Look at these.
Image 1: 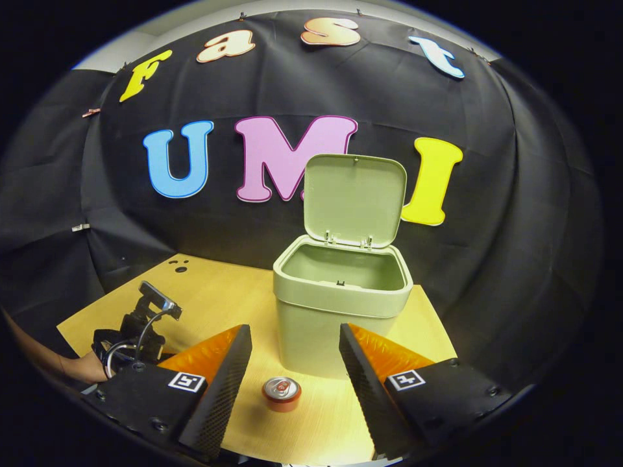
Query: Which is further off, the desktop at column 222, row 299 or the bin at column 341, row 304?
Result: the desktop
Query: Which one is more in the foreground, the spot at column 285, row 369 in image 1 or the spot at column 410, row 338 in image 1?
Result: the spot at column 285, row 369 in image 1
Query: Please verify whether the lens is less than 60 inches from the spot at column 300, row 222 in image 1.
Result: yes
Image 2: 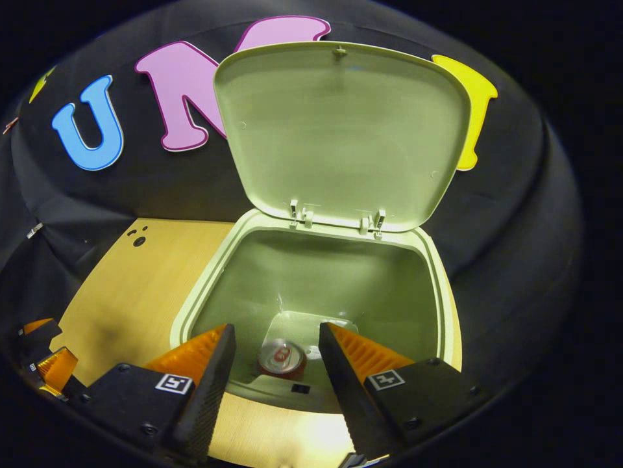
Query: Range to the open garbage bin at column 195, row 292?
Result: 5.4 inches
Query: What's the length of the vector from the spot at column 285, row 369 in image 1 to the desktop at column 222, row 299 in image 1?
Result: 13.4 inches
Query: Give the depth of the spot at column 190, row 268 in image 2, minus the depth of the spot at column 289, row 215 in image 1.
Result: -6.0 inches
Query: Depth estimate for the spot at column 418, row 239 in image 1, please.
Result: 23.8 inches
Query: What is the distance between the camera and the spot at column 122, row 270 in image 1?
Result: 28.0 inches
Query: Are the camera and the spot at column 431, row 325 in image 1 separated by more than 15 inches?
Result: yes
